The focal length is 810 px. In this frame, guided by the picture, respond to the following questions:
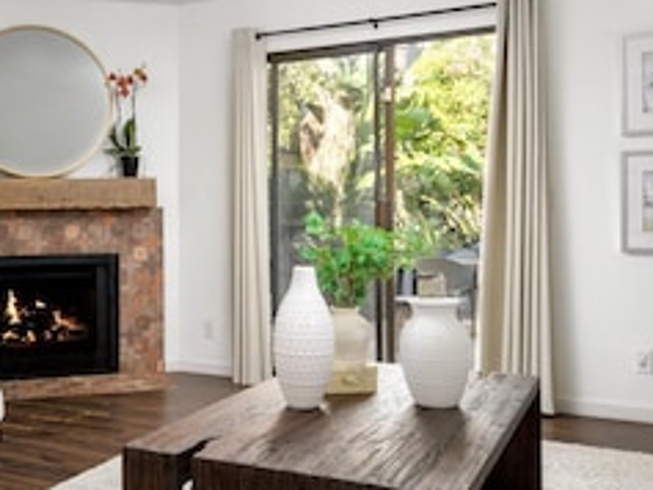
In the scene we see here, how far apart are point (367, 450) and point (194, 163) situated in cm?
345

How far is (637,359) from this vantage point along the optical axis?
4293mm

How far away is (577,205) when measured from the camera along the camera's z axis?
4.39 m

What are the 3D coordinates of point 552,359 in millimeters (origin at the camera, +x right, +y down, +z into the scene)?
(1110, 576, 4379)

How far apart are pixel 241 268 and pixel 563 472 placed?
7.48 feet

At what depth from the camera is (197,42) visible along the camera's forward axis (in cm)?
513

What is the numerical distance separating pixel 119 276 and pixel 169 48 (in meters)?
1.53

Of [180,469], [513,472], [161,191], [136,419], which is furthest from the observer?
[161,191]

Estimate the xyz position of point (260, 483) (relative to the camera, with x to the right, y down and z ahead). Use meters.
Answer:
(-0.16, 0.54, 1.86)

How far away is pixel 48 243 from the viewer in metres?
4.66

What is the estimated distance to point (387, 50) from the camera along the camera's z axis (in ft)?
15.9

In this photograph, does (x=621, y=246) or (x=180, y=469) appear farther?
(x=621, y=246)

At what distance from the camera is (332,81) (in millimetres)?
4988

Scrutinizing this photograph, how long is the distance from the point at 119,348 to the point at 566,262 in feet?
8.39

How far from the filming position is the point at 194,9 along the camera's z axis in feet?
16.8

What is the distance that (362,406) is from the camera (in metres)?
2.48

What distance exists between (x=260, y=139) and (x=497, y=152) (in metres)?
1.41

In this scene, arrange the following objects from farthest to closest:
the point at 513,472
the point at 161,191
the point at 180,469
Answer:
1. the point at 161,191
2. the point at 513,472
3. the point at 180,469

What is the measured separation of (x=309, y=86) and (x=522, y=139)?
138cm

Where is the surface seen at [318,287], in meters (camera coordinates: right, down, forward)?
(-0.04, 0.13, 2.46)

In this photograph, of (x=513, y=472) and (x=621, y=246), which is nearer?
(x=513, y=472)

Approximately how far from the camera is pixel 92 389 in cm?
464
